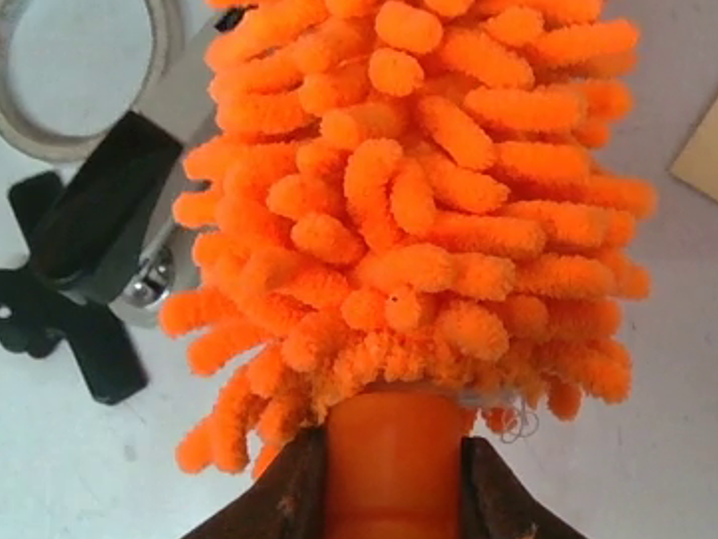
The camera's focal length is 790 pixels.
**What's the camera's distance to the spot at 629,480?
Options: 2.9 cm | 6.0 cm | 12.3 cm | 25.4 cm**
25.4 cm

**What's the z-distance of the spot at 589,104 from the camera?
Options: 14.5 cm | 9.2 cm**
14.5 cm

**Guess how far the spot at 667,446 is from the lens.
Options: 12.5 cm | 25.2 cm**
25.2 cm

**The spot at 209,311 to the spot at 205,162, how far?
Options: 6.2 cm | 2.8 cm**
2.8 cm

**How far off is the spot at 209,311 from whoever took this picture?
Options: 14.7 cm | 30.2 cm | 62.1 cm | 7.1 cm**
14.7 cm

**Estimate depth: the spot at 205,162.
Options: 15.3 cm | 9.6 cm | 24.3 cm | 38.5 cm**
15.3 cm

